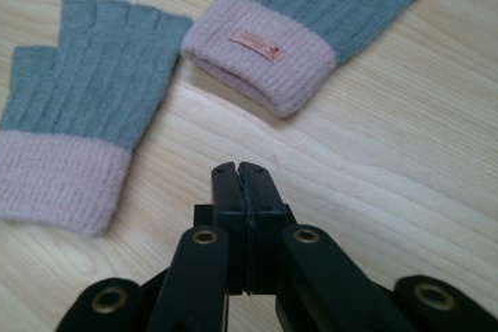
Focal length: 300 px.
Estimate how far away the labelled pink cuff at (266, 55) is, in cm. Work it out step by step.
Actual size ≈ 8.2 cm
Endpoints: (201, 16), (318, 87)
Size in pixels = √((318 - 201)² + (87 - 16)²) = 137 px
Depth = focal length · actual size / size in pixels = 300 · 8.2 / 137 = 18.0 cm
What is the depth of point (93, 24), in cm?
20.1
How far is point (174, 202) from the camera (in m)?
0.17
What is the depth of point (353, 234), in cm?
15.4
